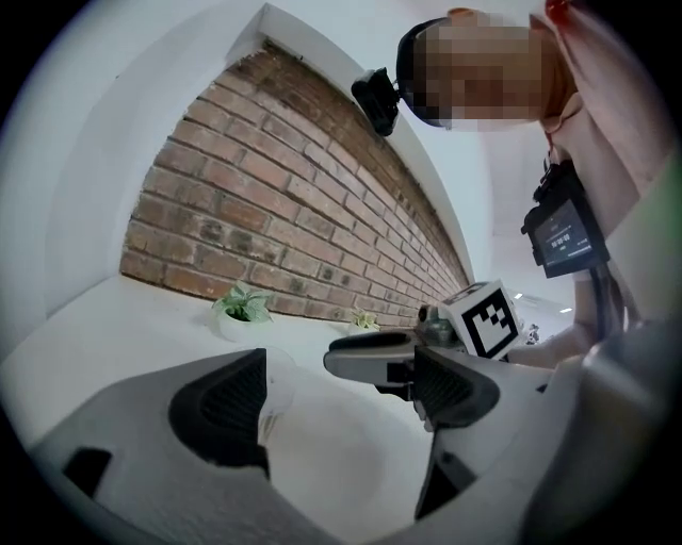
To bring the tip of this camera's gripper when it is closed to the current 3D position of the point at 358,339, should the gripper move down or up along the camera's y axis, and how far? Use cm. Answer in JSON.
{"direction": "down", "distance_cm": 3.6}

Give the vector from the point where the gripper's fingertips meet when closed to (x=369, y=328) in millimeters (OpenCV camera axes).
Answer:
(74, 117, 338)

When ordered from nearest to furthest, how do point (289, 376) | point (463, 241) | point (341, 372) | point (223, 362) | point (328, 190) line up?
point (223, 362) < point (341, 372) < point (289, 376) < point (328, 190) < point (463, 241)

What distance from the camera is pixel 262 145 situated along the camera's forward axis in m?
0.30

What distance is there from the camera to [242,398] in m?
0.07

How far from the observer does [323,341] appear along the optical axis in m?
0.37

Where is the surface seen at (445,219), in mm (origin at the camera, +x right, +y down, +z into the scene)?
(614, -296, 819)

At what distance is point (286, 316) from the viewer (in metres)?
0.41

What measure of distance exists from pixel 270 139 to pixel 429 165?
54.9cm

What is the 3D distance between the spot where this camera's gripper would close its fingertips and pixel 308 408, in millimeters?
154

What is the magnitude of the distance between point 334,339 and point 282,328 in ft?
0.46

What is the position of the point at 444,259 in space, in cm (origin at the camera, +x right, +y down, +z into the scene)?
(80.7, -8.5, 111.7)

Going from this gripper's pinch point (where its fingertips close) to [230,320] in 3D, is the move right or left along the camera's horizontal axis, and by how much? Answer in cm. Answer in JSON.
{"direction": "left", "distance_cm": 17.4}

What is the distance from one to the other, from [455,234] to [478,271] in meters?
1.05

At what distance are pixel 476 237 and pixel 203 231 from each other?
5.207 ft

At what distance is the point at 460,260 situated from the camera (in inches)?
51.91

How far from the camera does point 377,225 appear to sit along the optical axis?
579 mm

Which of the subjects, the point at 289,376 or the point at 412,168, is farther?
the point at 412,168

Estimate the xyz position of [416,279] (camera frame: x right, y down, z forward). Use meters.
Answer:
(0.428, 0.053, 0.862)

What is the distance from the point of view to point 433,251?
3.091 ft

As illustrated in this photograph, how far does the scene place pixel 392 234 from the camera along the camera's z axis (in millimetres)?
644

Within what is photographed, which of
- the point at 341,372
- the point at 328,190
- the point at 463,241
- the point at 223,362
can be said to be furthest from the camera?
the point at 463,241

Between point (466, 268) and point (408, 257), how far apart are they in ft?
3.95

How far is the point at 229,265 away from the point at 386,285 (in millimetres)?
590

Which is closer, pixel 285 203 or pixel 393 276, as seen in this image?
pixel 285 203

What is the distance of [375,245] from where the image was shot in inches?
23.33

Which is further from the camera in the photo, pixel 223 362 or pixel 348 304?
pixel 348 304
